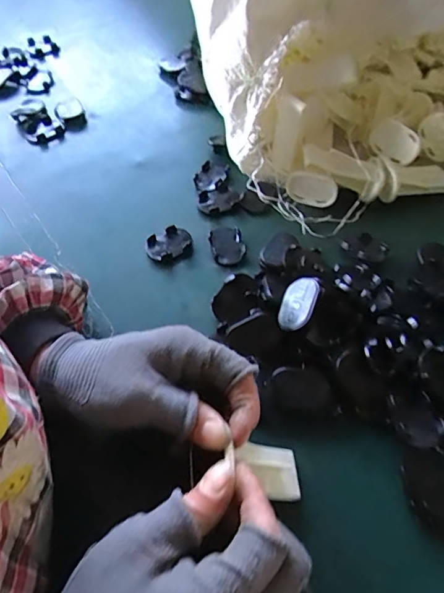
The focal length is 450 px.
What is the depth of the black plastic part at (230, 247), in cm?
41.3
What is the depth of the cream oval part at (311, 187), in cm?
43.9
